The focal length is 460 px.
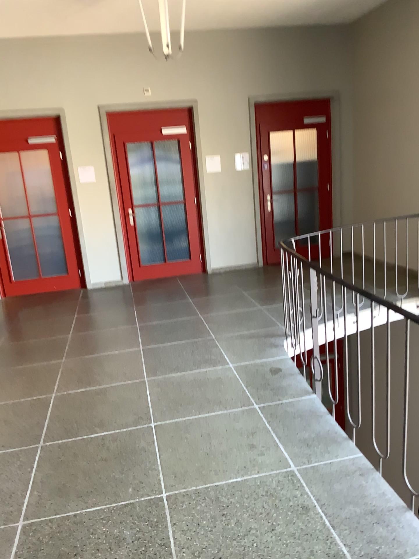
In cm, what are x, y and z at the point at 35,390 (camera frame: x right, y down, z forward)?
(-134, 91, 357)

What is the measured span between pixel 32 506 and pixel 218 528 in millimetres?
943

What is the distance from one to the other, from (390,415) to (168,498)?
45.2 inches

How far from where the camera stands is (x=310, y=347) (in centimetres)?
316

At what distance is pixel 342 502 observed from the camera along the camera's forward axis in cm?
217

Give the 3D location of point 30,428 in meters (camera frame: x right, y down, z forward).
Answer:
(-1.17, 1.01, 3.04)

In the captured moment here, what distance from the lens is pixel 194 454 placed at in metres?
2.62

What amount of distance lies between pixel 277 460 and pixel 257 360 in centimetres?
136

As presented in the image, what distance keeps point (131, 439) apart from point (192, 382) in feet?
2.65

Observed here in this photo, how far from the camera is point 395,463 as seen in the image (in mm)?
2211

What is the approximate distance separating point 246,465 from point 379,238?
10.4 ft

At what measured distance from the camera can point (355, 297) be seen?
2502 mm

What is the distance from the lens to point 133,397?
3344 millimetres

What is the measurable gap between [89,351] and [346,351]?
8.33ft

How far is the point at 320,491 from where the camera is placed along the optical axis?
225cm

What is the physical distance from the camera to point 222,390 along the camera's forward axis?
11.0 ft

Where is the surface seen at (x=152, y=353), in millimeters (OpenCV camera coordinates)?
(-497, 716, 4129)

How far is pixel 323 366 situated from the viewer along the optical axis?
3.03 meters
